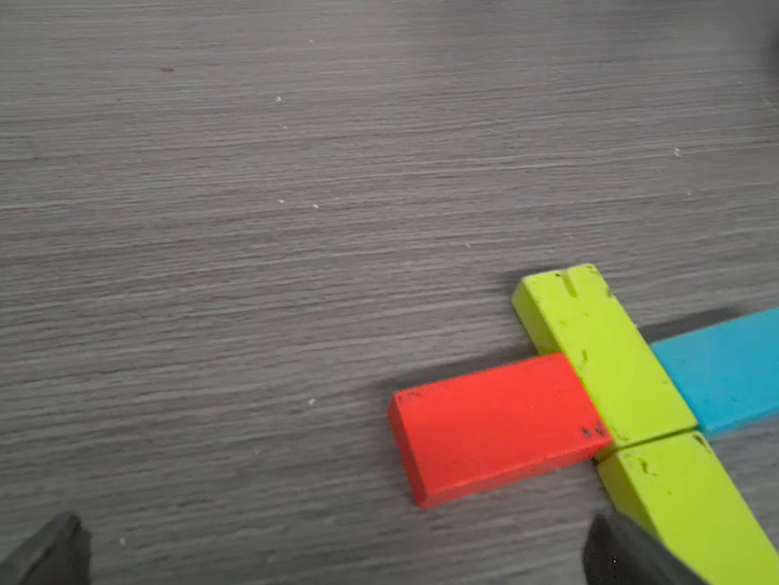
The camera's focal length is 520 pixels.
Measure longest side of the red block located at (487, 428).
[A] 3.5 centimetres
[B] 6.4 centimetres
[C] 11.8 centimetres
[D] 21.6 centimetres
[B]
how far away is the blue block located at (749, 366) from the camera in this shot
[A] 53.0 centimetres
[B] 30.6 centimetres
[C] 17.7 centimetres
[C]
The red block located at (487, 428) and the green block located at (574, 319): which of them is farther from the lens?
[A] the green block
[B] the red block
[A]
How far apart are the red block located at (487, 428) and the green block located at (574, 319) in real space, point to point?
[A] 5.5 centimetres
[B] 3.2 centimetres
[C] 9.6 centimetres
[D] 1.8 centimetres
[A]
